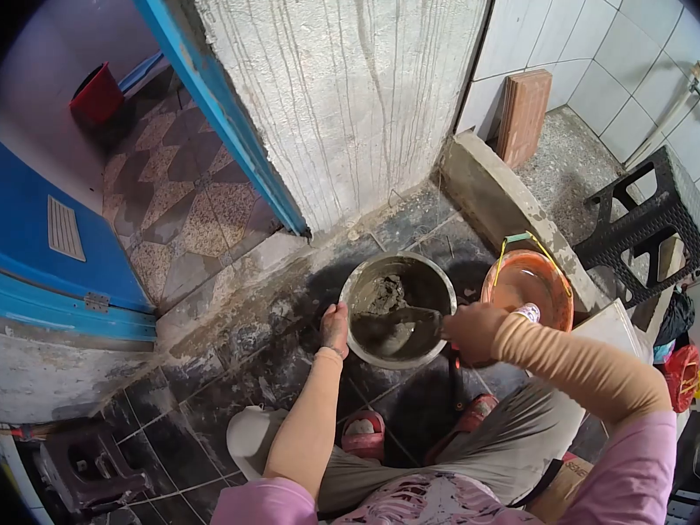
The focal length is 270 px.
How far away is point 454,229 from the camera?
0.815 metres

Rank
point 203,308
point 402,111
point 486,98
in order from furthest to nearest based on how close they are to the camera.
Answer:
point 203,308
point 486,98
point 402,111

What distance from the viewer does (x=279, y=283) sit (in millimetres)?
810

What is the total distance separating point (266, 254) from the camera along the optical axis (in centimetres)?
76.9

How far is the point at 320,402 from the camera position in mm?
397

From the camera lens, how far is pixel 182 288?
2.632ft

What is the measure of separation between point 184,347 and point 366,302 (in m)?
0.651

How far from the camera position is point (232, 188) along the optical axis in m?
0.904

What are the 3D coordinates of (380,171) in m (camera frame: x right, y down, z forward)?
(0.077, -0.235, 0.670)

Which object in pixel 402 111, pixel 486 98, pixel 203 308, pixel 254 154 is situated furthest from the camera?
pixel 203 308

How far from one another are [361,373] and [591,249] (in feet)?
2.684

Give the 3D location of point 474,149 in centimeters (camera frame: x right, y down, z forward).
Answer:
(34.8, -32.1, 65.8)

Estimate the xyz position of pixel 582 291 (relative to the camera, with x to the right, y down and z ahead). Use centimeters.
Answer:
(62.6, 7.8, 52.4)

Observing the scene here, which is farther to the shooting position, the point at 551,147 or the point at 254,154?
the point at 551,147

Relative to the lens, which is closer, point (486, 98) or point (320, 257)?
point (486, 98)

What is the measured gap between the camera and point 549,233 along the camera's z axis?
580mm

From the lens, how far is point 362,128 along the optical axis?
0.478 metres

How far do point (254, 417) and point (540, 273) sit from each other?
0.760 meters

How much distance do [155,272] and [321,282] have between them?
0.652 metres

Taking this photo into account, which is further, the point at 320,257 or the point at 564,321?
the point at 320,257

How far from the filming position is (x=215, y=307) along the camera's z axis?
0.756 metres

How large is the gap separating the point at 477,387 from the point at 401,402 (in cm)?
23.2

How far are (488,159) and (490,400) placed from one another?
0.700 metres
